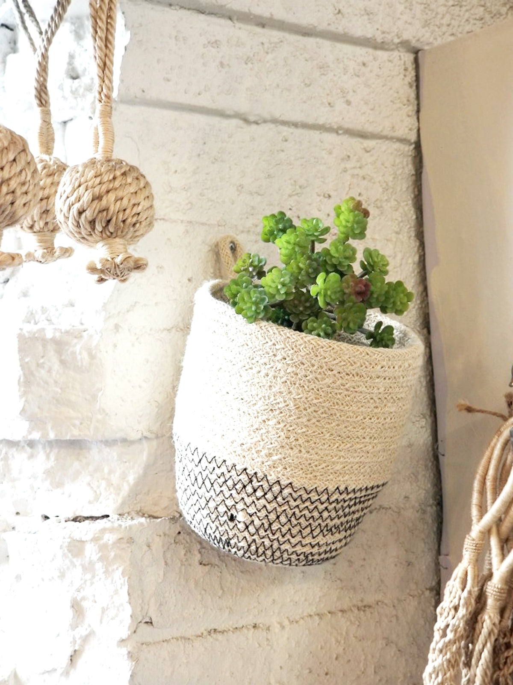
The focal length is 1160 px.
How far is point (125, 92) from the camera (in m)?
0.998
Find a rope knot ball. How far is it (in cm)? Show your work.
Location: (106, 214)
Edge pixels: (92, 157), (124, 279)
Span in pixels = sqrt((124 - 92)^2 + (279 - 157)^2) = 126 px
True span: about 9.0 cm
Distance = focal length * true span / span in pixels = 1160 * 9.0 / 126 = 82.9 cm
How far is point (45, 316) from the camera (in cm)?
104.6
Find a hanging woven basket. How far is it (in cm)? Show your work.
Location: (284, 433)
Edge pixels: (263, 560), (300, 332)
Span in pixels = sqrt((300 - 263)^2 + (560 - 332)^2) = 231 px
True span: about 18.3 cm
Distance = focal length * true span / span in pixels = 1160 * 18.3 / 231 = 91.9 cm
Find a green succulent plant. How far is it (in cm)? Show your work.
Location: (319, 278)
Edge pixels: (234, 267), (412, 293)
Span in pixels = sqrt((412 - 234)^2 + (293 - 267)^2) = 180 px
True span: about 14.1 cm
Distance = focal length * true span / span in pixels = 1160 * 14.1 / 180 = 90.9 cm
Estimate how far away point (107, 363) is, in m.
1.026
